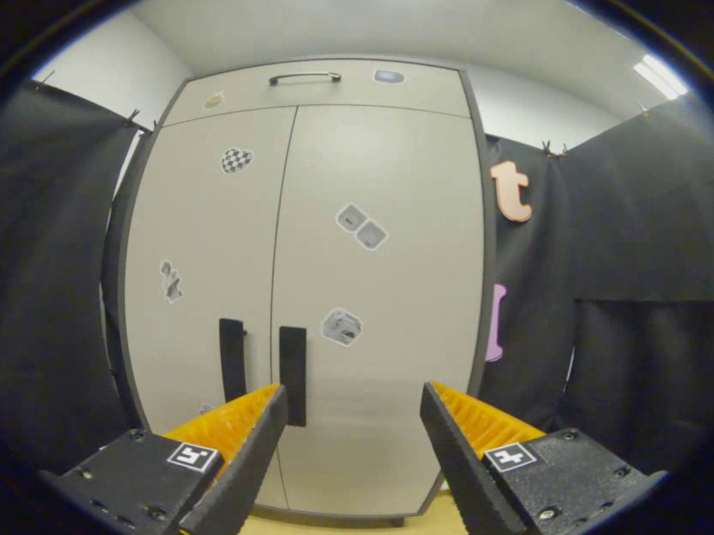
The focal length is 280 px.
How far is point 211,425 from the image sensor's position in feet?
0.29

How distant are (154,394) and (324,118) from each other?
539mm

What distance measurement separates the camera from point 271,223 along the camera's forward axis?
1.051 ft

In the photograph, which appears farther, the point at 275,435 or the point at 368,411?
the point at 368,411

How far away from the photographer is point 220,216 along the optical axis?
0.32 meters

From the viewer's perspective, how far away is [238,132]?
0.33 meters

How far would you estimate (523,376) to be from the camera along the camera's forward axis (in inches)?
32.10

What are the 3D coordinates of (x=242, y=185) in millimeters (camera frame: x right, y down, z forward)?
(-149, -125, 324)

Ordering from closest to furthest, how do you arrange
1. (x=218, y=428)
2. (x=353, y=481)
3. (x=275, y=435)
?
1. (x=218, y=428)
2. (x=275, y=435)
3. (x=353, y=481)

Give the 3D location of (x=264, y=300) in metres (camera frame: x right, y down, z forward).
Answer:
(-0.111, 0.044, 0.314)

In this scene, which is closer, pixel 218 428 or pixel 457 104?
pixel 218 428

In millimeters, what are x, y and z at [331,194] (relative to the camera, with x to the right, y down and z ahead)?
(-31, -101, 321)

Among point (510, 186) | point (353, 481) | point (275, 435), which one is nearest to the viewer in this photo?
point (275, 435)

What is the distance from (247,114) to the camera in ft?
1.10

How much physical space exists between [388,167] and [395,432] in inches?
15.25

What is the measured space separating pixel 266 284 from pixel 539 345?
1.00 meters

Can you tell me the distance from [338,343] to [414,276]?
0.410 ft

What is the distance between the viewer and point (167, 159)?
32.5cm

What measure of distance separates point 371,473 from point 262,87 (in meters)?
0.71

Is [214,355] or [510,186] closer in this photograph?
[214,355]

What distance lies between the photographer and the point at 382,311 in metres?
0.31

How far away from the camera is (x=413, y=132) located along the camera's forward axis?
0.33 m

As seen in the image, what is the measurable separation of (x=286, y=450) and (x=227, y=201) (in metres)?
0.40
